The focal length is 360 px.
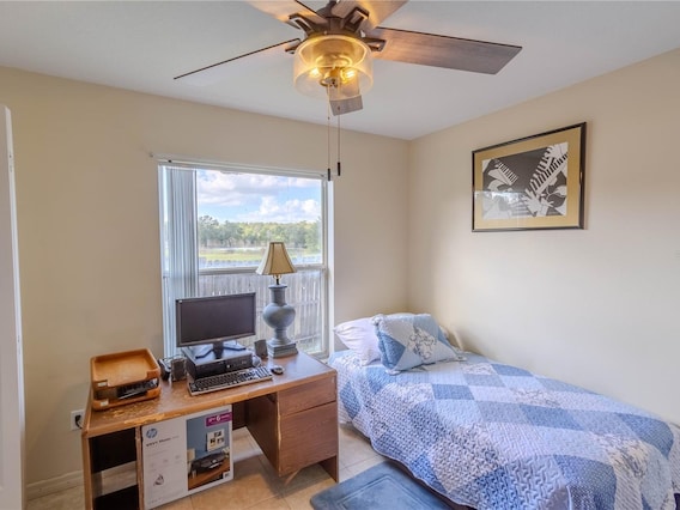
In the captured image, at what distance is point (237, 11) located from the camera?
4.78ft

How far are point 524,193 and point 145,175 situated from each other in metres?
2.56

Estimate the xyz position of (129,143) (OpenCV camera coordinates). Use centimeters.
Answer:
(-130, -69, 221)

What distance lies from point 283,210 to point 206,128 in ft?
2.64

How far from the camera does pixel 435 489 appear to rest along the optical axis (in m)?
1.94

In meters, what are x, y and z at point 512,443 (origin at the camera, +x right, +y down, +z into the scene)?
(0.81, 0.88, 1.70)

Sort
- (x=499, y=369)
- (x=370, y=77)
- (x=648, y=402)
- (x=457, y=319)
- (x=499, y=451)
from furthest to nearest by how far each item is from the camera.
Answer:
1. (x=457, y=319)
2. (x=499, y=369)
3. (x=648, y=402)
4. (x=499, y=451)
5. (x=370, y=77)

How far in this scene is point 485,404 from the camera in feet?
6.72

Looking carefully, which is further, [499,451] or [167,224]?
[167,224]

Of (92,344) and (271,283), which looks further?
(271,283)

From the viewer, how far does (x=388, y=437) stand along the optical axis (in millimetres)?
2262

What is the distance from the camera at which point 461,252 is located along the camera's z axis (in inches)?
119

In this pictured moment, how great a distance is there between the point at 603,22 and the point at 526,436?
1.91 meters

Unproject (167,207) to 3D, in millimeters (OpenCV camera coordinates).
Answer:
(-1149, -314, 2371)

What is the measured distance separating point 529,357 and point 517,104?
5.90 ft

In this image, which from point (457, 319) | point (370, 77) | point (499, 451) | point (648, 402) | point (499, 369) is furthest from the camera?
point (457, 319)

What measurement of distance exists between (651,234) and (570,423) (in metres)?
1.12

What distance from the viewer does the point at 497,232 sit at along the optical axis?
2.76 meters

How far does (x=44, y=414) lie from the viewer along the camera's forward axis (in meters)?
2.01

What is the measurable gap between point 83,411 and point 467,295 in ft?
9.14

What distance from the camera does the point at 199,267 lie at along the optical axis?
252 cm

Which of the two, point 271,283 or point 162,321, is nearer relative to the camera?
point 162,321

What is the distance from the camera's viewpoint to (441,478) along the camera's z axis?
6.23 feet
